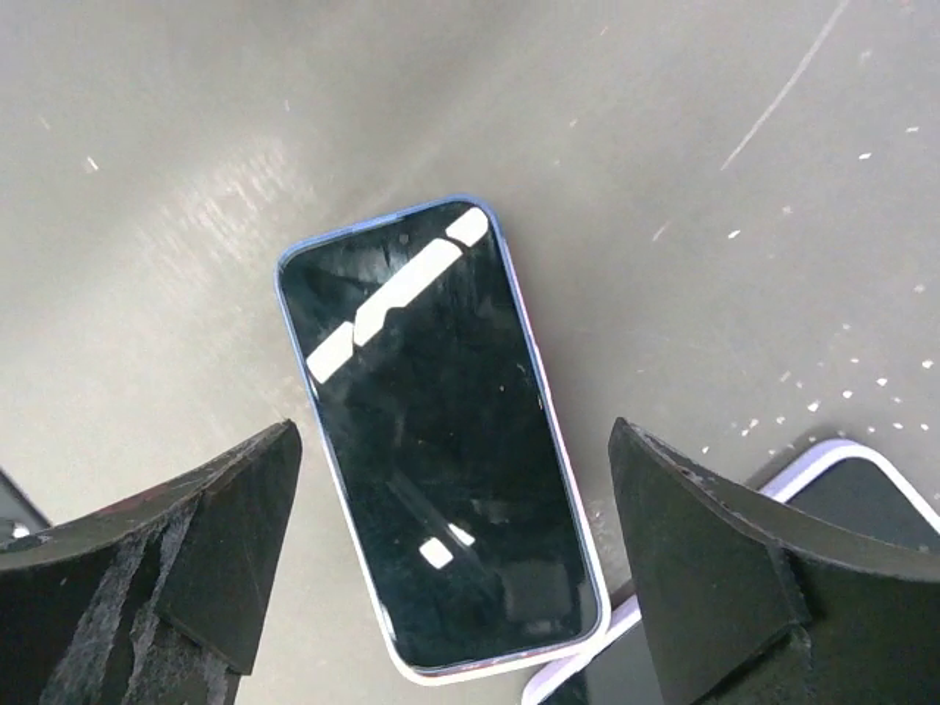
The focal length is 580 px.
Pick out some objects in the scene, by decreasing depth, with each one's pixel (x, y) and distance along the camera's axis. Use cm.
- black smartphone: [849, 485], 18.2 cm
- black smartphone: [410, 332], 17.8 cm

